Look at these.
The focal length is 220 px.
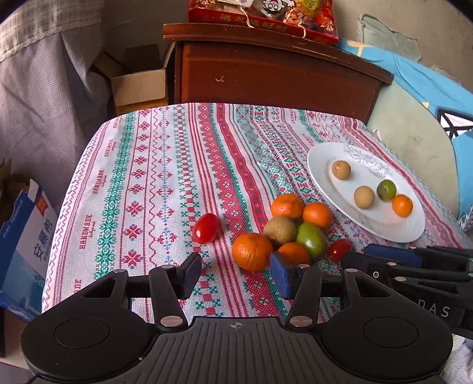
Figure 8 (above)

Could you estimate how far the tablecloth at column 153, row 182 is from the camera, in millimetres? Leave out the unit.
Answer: 235
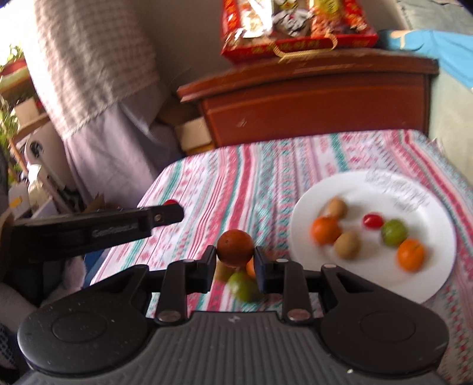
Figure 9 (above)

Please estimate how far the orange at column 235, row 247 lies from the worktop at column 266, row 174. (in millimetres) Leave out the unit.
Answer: 237
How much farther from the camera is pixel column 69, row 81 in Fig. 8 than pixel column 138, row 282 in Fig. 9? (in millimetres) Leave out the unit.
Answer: 209
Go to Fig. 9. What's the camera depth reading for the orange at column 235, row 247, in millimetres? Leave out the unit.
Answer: 138
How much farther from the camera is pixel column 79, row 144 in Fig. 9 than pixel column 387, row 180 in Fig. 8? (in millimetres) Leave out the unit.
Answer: 249
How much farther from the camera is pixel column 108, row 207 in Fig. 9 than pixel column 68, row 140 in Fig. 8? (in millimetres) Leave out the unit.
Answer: 252
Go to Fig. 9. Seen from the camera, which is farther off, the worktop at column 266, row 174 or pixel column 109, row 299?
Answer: worktop at column 266, row 174
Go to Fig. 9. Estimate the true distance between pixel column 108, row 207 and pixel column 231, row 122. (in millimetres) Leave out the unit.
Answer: 457
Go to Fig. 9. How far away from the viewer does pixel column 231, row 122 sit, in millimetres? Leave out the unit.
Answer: 397
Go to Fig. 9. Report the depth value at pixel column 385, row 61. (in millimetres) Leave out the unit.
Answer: 241
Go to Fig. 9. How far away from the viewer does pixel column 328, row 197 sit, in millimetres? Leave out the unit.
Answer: 266
